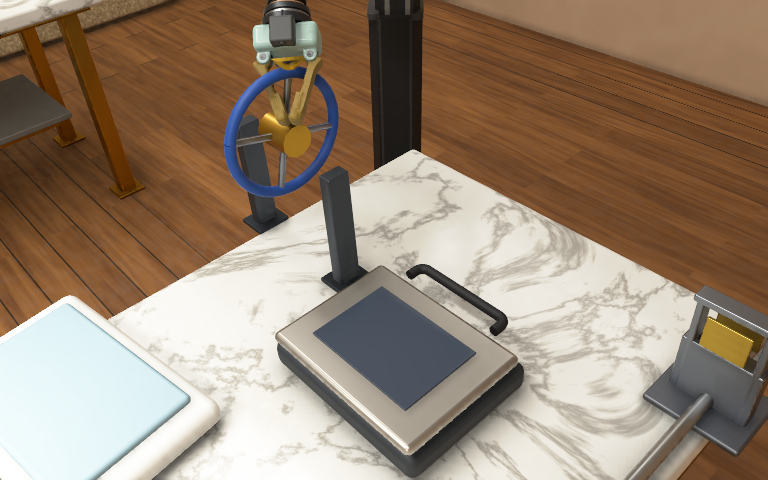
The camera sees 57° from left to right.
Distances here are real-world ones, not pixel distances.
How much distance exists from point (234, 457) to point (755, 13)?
265.3 centimetres

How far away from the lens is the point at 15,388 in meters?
0.88

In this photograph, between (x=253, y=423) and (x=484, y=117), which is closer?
(x=253, y=423)

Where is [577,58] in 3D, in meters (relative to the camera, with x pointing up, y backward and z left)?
(0.823, -3.220, -0.877)

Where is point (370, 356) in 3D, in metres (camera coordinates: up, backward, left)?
(-0.141, -0.861, 0.016)

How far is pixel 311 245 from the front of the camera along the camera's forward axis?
1.13 meters

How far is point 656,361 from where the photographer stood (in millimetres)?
908

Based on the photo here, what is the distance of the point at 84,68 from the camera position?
89.97 inches

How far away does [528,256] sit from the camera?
1079 mm

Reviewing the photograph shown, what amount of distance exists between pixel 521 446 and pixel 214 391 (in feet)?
1.28

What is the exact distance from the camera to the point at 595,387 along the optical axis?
882 mm

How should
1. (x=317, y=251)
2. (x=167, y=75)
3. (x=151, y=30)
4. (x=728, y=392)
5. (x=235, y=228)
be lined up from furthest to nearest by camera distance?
(x=151, y=30) → (x=167, y=75) → (x=235, y=228) → (x=317, y=251) → (x=728, y=392)

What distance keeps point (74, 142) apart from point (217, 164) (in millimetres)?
661

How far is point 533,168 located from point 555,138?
0.744 ft

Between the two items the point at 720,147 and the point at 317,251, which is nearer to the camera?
the point at 317,251

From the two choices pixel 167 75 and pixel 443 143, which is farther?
pixel 167 75

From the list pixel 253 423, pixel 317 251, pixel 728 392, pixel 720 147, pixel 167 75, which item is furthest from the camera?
pixel 167 75

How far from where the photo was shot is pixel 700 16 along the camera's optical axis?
2828 millimetres

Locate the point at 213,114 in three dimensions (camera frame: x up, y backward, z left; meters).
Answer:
(0.534, -3.021, 0.725)

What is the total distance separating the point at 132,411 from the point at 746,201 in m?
2.14

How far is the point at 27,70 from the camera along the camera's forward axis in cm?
348.0

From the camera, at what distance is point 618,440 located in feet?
2.70

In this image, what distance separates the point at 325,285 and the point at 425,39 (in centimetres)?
265.6
